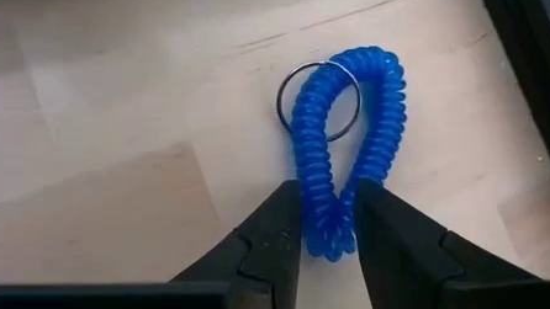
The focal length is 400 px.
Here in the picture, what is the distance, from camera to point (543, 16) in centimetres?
12.3

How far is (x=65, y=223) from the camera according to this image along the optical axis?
0.333ft

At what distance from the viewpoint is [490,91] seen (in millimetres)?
134

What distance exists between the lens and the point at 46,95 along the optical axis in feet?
0.333

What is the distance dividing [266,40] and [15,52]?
64mm

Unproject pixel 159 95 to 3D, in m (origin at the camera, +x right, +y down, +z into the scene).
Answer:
(-0.031, -0.016, 0.109)

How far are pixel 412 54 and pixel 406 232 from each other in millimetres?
75

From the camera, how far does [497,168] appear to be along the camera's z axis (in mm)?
132

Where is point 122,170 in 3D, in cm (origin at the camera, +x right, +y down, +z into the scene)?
(-3.9, 0.4, 10.5)

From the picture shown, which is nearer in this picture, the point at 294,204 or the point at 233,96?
the point at 294,204

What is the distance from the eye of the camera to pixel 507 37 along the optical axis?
0.439 feet

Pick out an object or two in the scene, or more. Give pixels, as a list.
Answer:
- blue coiled ring (344, 143)
- small metal ring (318, 101)

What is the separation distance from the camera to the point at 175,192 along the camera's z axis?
108mm

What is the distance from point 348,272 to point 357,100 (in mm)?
51

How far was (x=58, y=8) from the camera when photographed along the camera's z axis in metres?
0.104
